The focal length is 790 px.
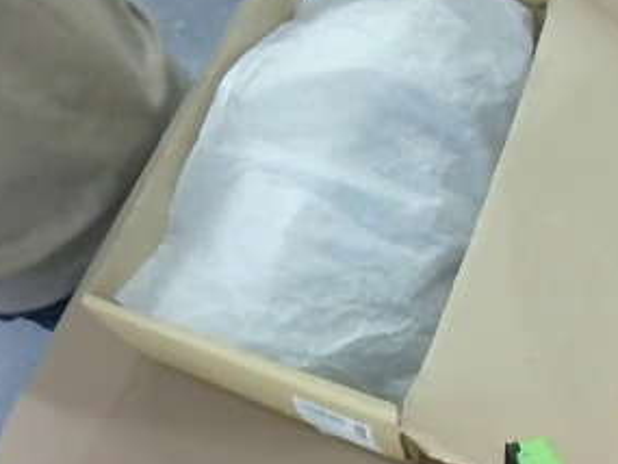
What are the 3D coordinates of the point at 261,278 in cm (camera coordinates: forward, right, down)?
(45.4, -2.7, 2.7)

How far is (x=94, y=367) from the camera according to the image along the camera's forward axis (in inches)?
23.12

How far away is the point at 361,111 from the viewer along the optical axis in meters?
0.495

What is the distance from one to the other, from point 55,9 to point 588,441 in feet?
1.661

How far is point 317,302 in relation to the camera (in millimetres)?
444

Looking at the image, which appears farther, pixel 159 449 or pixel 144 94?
pixel 144 94

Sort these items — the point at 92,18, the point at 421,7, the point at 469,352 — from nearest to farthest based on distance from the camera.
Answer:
the point at 469,352 → the point at 421,7 → the point at 92,18

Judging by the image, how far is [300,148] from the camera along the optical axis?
19.40 inches

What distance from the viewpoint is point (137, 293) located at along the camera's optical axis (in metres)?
0.476

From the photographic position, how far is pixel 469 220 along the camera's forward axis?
19.60 inches

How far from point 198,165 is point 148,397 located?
18.5 cm

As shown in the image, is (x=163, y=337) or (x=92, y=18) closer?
(x=163, y=337)

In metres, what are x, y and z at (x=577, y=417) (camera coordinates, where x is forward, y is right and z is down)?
(0.441, 0.161, 0.108)

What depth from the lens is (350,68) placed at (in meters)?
0.512

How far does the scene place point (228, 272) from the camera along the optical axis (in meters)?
0.461

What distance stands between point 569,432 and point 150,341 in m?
0.262

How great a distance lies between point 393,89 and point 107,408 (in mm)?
312

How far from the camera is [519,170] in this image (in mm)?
462

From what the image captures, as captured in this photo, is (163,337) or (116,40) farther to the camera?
(116,40)

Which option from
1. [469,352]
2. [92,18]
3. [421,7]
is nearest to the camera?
[469,352]

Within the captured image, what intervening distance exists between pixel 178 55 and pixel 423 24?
57.25 inches

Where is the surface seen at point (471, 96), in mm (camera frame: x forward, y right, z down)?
(510, 108, -89)

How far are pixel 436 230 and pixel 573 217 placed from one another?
0.086 metres
